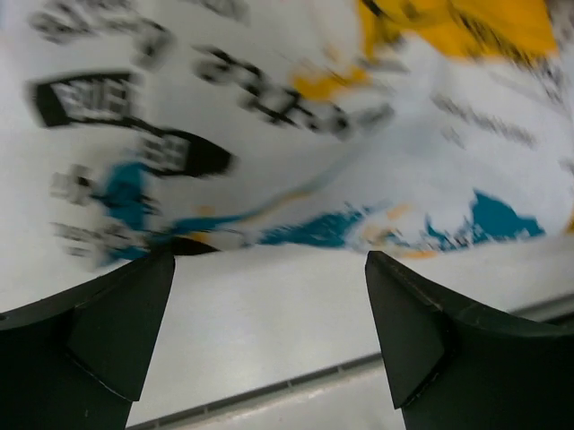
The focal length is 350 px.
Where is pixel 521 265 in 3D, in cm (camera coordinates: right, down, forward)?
(23.4, 4.6, 33.7)

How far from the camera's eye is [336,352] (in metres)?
0.35

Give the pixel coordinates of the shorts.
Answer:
(296, 134)

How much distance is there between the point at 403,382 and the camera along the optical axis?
0.10m

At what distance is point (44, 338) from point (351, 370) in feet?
1.21

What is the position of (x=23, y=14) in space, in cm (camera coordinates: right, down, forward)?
(-9.2, -7.3, 12.5)

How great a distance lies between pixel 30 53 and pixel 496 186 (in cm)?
19.8

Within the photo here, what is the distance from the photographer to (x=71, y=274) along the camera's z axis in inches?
8.21

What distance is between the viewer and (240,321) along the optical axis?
28.0cm

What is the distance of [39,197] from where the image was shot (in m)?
0.17

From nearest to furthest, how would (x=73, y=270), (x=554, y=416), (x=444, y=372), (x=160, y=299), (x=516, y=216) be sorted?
(x=554, y=416)
(x=444, y=372)
(x=160, y=299)
(x=516, y=216)
(x=73, y=270)

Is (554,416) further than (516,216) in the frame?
No

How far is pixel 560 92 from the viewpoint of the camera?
0.14 meters

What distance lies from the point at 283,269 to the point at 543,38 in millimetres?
187

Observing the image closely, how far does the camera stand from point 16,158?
159mm

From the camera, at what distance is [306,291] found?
0.910 ft

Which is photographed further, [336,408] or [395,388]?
[336,408]

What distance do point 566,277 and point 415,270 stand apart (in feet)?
0.70
